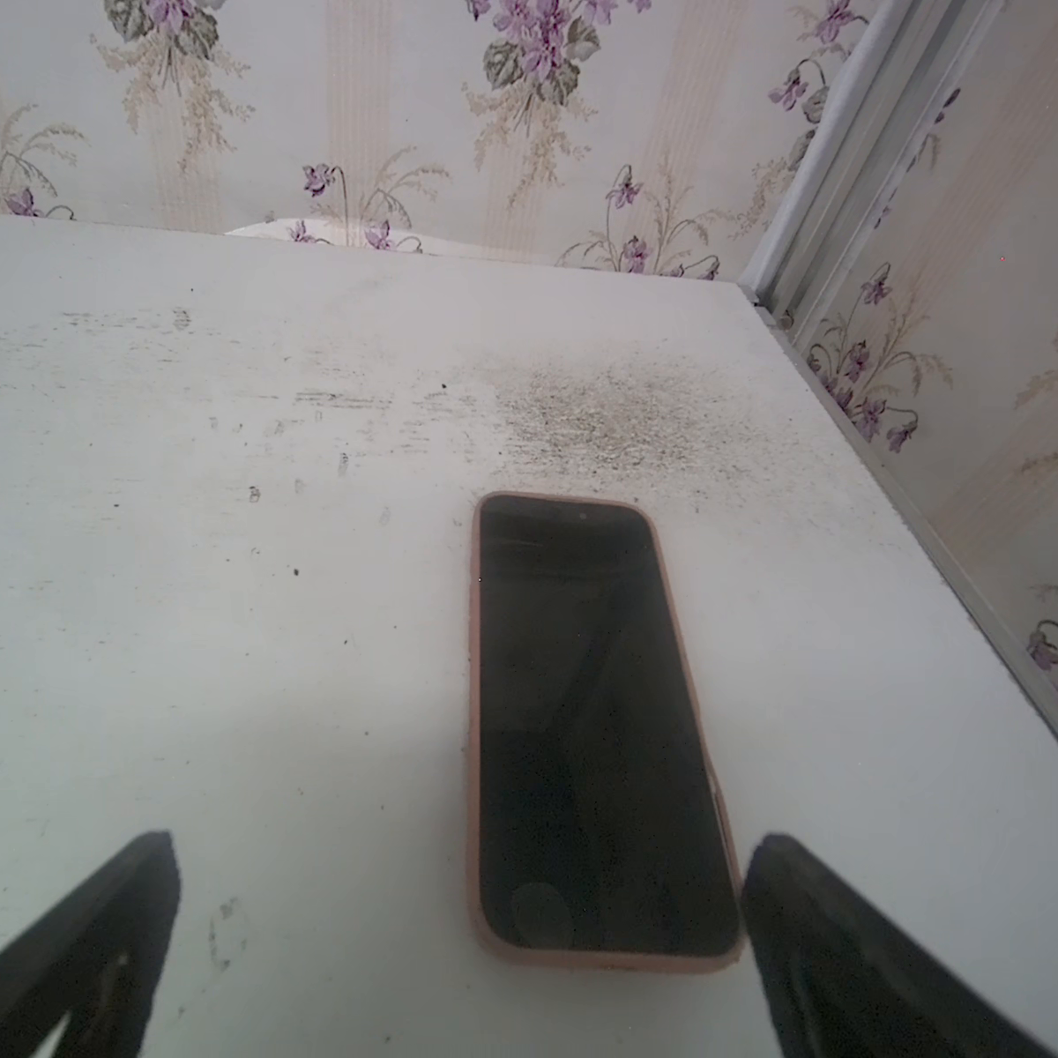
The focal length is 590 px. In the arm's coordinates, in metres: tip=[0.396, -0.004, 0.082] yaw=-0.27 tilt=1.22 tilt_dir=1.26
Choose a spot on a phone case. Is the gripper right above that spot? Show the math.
Phone case: pixel (542, 957)
Spot straight below the gripper: (419, 955)
Error right in the image ≈ 0.030 m
Error up in the image ≈ -0.001 m
Image right, in the arm's axes = (cos(yaw), sin(yaw)) = (cos(-0.27), sin(-0.27)) = (0.964, -0.267)
Image up, in the arm's axes = (-sin(yaw), cos(yaw)) = (0.267, 0.964)
Move = error right × image right + error up × image up = 0.030 × (0.964, -0.267) + (-0.001) × (0.267, 0.964) = (0.029, -0.009) m
New position = tip + move = (0.396, -0.004) + (0.029, -0.009) = (0.425, -0.013) m
Length of the move = √(0.029² + (-0.009)²) = 0.030 m
Lined up (within 0.02 m)? 0.030 ≥ 0.02, so no
